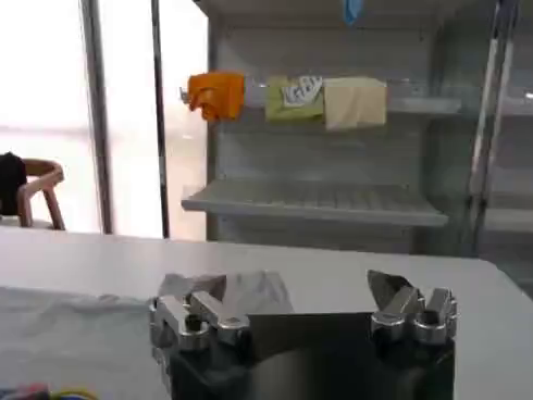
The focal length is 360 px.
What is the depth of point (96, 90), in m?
1.818
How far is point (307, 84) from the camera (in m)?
1.110
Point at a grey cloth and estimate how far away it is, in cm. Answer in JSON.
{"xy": [20, 336], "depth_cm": 38.4}
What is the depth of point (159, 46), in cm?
103.3
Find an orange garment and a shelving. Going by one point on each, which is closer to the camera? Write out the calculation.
Orange garment: pixel (215, 88), depth: about 111.8 cm
Shelving: pixel (329, 201), depth: about 126.2 cm
Depths: 111.8 < 126.2
Closer to the camera: orange garment
